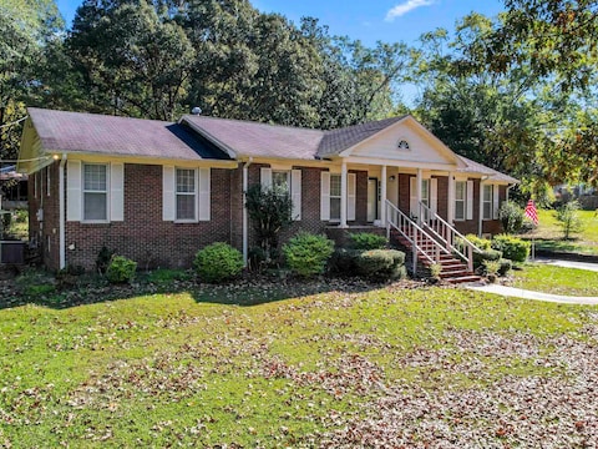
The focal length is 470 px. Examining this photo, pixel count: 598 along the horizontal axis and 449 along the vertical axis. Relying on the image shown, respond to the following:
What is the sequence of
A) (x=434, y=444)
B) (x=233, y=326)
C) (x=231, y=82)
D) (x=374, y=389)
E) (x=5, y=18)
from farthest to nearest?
(x=231, y=82) > (x=5, y=18) > (x=233, y=326) > (x=374, y=389) > (x=434, y=444)

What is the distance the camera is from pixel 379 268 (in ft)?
44.2

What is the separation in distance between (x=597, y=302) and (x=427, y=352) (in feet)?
22.1

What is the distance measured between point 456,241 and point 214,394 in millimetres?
12468

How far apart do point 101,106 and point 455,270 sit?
24.1m

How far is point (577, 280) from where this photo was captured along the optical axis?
15.5 m

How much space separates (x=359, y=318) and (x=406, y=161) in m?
8.38

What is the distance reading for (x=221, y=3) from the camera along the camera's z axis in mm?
30020

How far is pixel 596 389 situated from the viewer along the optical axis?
6.59 metres

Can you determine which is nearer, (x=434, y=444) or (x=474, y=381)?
(x=434, y=444)

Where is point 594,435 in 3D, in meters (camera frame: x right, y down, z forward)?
(3.39, 2.42, 5.28)

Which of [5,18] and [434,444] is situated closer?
[434,444]

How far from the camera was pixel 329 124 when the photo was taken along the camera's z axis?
32617 millimetres

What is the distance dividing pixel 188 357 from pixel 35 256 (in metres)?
11.0

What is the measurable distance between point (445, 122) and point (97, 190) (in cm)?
2416

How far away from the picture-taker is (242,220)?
1440 centimetres

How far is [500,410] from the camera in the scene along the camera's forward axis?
19.1ft

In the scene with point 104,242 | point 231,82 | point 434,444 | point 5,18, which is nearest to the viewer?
point 434,444

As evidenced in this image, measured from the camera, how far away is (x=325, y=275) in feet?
46.3

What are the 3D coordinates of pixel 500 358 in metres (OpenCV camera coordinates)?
(3.36, 2.24, 7.75)

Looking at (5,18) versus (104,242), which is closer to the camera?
(104,242)

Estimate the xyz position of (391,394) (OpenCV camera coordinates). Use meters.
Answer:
(1.24, 2.27, 6.21)

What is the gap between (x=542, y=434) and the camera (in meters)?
5.28
